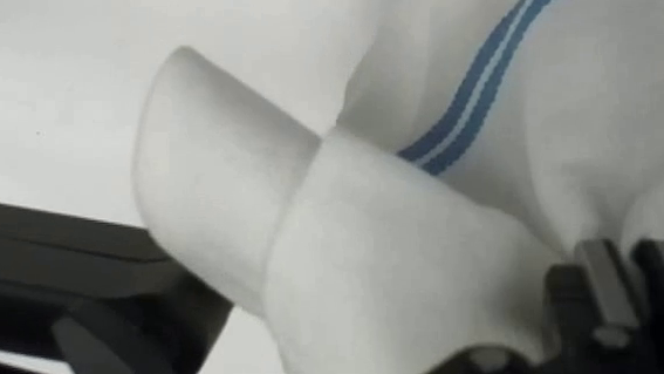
the depth at the spot at (x=80, y=300)?
Roughly 204 mm.
At what distance from the camera does the spot at (x=52, y=52) appear?
Roughly 436 mm.
Compare the depth of the spot at (x=575, y=92) and the spot at (x=302, y=93); which is closer to the camera?
The spot at (x=575, y=92).
How far are the spot at (x=659, y=372) and the spot at (x=80, y=300) from each other?
Roughly 135 mm.
How far is the spot at (x=659, y=372) from where the picture was taken?
Roughly 115 mm.
Compute the depth of the spot at (x=187, y=321) in camera coordinates.
Roughly 217 mm.
How far does the camera sit from the spot at (x=67, y=269)?
Roughly 217 mm.
Using depth, how far is the spot at (x=302, y=93) from the spot at (x=52, y=52)?
Roughly 119 mm.
